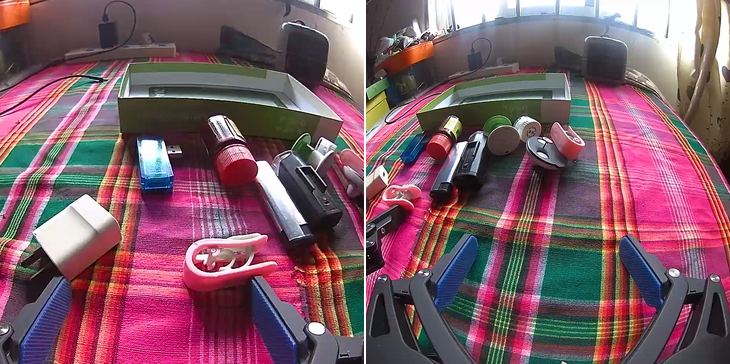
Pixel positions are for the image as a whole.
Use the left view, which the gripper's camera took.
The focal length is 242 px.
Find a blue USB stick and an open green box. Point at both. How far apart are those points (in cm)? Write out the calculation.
Blue USB stick: at (154, 169), depth ≈ 15.9 cm
Open green box: at (220, 109), depth ≈ 19.7 cm
Difference in the image plane ≈ 8.7 cm
Depth difference = 19.7 - 15.9 = 3.8 cm
Distance = √(difference in the image plane² + depth difference²) = √(8.7² + 3.8²) = 9.5 cm
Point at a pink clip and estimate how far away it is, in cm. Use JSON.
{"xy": [226, 263], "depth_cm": 11.5}
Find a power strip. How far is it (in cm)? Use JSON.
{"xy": [120, 52], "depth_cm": 45.2}
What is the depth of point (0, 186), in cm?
17.3
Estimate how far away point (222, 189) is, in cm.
16.9
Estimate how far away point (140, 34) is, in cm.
50.0
